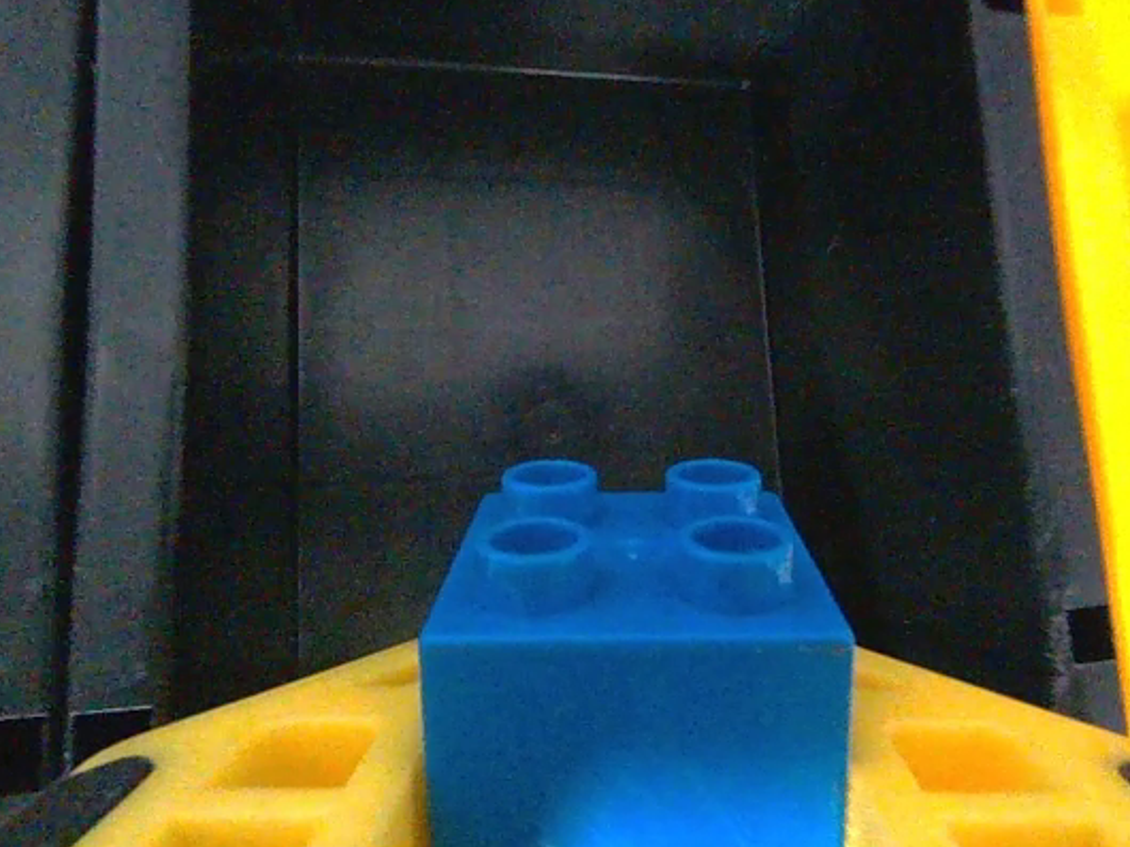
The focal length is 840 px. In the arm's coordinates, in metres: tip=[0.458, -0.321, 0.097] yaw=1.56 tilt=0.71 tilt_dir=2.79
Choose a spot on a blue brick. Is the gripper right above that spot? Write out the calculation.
Blue brick: at (636, 683)
Going straight down, the gripper lands at: (632, 676)
Offset right in the image: about -0.009 m
Offset up in the image: about 0.005 m
Image right, in the arm's axes = (cos(yaw), sin(yaw)) = (cos(1.56), sin(1.56)) = (0.011, 1.000)
Image up, in the arm's axes = (-sin(yaw), cos(yaw)) = (-1.000, 0.011)
Move = offset right * image right + offset up * image up = -0.009 * (0.011, 1.000) + 0.005 * (-1.000, 0.011) = (-0.005, -0.009) m
Target = tip + move = (0.458, -0.321) + (-0.005, -0.009) = (0.453, -0.330) m
Length of the move = sqrt((-0.005)^2 + (-0.009)^2) = 0.010 m
Lined up (within 0.02 m)? 0.010 < 0.02, so yes
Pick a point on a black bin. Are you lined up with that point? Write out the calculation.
Black bin: at (523, 301)
Going straight down, the gripper lands at: (632, 676)
Offset right in the image: about -0.003 m
Offset up in the image: about 0.063 m
Image right, in the arm's axes = (cos(yaw), sin(yaw)) = (cos(1.56), sin(1.56)) = (0.011, 1.000)
Image up, in the arm's axes = (-sin(yaw), cos(yaw)) = (-1.000, 0.011)
Move = offset right * image right + offset up * image up = -0.003 * (0.011, 1.000) + 0.063 * (-1.000, 0.011) = (-0.063, -0.002) m
Target = tip + move = (0.458, -0.321) + (-0.063, -0.002) = (0.395, -0.323) m
Length of the move = sqrt((-0.063)^2 + (-0.002)^2) = 0.063 m
Lined up (within 0.02 m)? 0.063 >= 0.02, so no
